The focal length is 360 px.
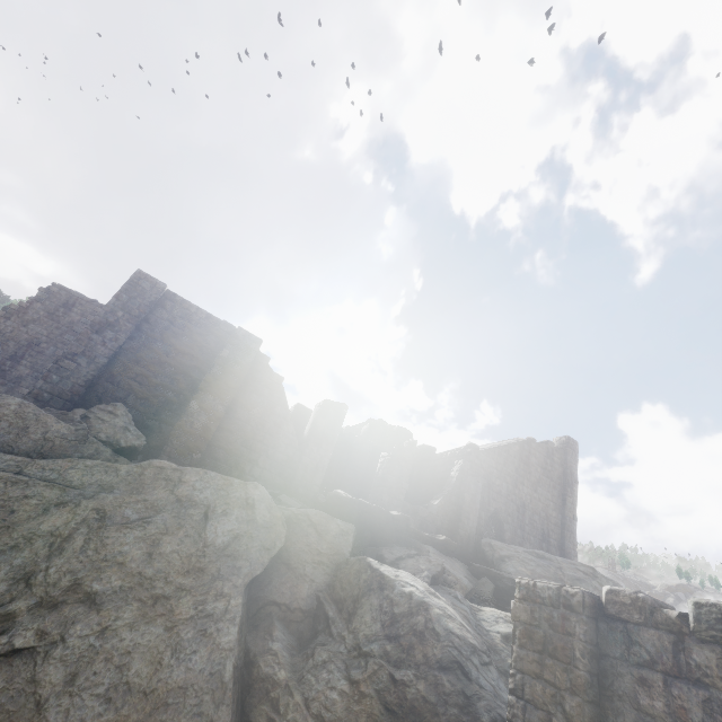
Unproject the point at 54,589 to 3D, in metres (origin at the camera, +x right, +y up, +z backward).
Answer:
(-6.31, -4.70, -7.43)

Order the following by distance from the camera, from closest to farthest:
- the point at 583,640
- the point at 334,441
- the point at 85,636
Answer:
1. the point at 583,640
2. the point at 85,636
3. the point at 334,441

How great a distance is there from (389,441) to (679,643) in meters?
27.4

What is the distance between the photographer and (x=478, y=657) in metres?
8.12

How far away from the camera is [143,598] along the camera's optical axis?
7930 mm

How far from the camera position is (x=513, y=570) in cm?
1716

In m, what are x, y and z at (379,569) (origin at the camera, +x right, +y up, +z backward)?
(0.51, -5.70, -9.89)

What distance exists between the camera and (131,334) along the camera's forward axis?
14789 millimetres

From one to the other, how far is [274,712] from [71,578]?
507 cm

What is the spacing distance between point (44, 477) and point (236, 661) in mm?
6466

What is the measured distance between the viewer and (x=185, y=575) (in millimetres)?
8578

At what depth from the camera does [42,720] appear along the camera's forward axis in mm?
6137

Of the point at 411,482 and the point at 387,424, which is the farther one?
the point at 387,424

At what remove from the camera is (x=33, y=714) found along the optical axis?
6148 mm

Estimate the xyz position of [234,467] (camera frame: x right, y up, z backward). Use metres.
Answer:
(-5.36, -4.50, -15.23)

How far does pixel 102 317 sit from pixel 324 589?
42.3 feet

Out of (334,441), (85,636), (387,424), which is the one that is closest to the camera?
(85,636)

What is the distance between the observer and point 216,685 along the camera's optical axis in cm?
727

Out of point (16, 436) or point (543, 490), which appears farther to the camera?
point (543, 490)

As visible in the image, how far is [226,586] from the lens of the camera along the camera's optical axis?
8688mm

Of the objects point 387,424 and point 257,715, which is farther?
point 387,424

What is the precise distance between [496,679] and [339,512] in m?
6.73

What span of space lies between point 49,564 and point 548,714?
9.68m
